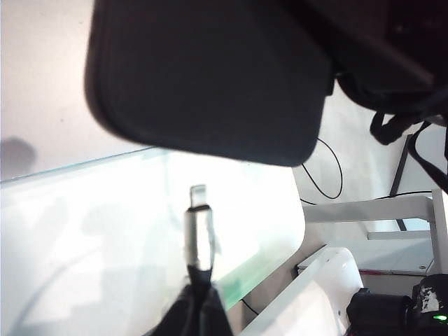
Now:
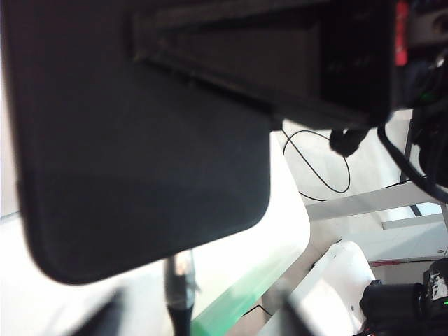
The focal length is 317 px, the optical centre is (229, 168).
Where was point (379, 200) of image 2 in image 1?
[371, 210]
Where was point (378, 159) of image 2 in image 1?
[371, 171]
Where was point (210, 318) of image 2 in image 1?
hidden
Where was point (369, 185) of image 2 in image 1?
[359, 194]
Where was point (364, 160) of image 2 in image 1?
[358, 170]
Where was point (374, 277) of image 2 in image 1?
[362, 285]
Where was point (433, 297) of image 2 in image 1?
[423, 310]
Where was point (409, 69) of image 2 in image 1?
out of view
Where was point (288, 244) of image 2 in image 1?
[282, 243]
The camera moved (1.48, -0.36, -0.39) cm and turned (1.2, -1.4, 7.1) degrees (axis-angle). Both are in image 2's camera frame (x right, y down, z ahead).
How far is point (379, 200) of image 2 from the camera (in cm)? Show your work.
In image 1: (371, 210)
Lens distortion: small
With the camera's turn undone = (371, 210) rotated by (-1.2, 1.4, -7.1) degrees = (385, 199)
Disparity in x = 385 − 379 = 6 px, too small to triangulate
Depth ≈ 89.8 cm
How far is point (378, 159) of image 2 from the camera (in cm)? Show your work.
In image 1: (371, 171)
Lens distortion: small
With the camera's turn undone = (371, 171) rotated by (-1.2, 1.4, -7.1) degrees = (380, 159)
Disparity in x = 380 − 378 = 2 px, too small to triangulate
Depth ≈ 241.8 cm
